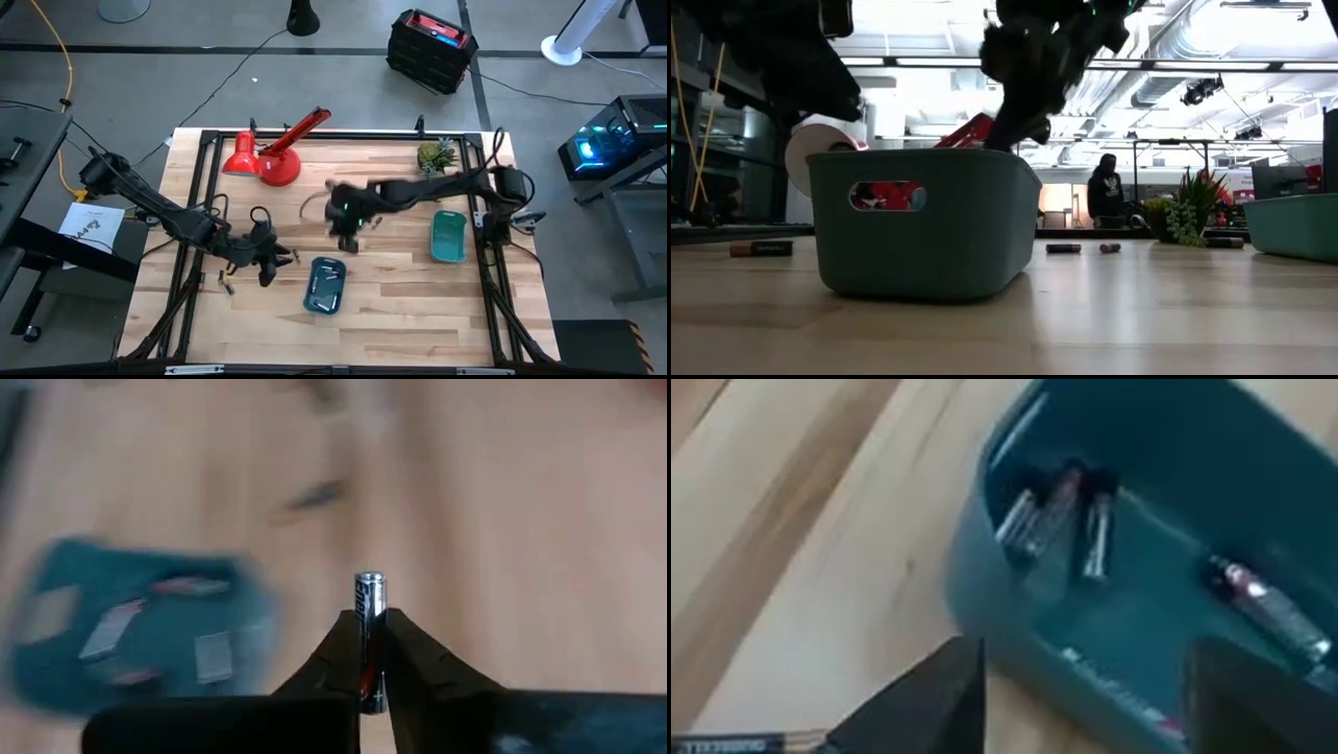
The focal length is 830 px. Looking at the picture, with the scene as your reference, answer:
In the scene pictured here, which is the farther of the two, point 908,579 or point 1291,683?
point 908,579

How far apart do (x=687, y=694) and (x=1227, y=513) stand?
17.9 cm

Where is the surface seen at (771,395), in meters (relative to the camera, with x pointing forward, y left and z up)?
(0.259, 0.073, 0.054)

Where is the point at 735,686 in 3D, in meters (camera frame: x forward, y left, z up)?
(0.220, 0.071, -0.031)

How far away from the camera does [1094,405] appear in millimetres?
265

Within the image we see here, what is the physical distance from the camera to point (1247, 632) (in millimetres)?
286

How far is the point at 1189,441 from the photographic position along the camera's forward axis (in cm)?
26.8

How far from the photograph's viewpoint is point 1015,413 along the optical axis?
0.215m

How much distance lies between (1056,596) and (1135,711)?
0.057 m

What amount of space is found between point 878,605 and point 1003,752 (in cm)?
5.6

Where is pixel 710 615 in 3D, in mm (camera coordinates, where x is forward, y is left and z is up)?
(225, 79, -13)

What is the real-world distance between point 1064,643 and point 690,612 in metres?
0.109

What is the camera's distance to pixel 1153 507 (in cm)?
28.8

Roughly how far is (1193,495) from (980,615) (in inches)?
3.80

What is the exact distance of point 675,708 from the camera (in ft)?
0.696

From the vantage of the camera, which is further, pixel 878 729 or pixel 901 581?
pixel 901 581

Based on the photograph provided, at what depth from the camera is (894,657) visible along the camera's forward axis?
23.9 cm

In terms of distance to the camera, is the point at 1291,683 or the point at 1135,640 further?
the point at 1135,640

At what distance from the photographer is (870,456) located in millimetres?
263

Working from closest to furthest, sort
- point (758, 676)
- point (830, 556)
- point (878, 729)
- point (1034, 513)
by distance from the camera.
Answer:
point (878, 729) → point (758, 676) → point (830, 556) → point (1034, 513)

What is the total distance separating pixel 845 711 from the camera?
0.748 feet

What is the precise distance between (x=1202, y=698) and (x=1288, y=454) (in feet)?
0.586

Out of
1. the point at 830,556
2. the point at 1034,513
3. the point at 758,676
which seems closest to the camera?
the point at 758,676
